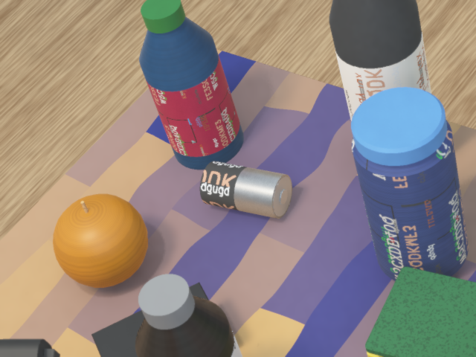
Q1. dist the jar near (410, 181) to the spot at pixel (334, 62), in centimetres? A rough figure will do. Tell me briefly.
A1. Between the jar near (410, 181) and the spot at pixel (334, 62), the distance is 123 centimetres.

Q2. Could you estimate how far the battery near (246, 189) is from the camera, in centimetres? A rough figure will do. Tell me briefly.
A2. The range from the camera to the battery near (246, 189) is 86 centimetres.

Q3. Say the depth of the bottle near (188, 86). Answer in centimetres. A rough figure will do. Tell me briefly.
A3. The camera sees the bottle near (188, 86) at a depth of 86 centimetres.

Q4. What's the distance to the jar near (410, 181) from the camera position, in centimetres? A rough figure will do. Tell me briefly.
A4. In this image, the depth of the jar near (410, 181) is roughly 72 centimetres.

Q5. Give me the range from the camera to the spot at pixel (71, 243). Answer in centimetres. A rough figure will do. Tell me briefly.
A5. The distance from the camera to the spot at pixel (71, 243) is 82 centimetres.

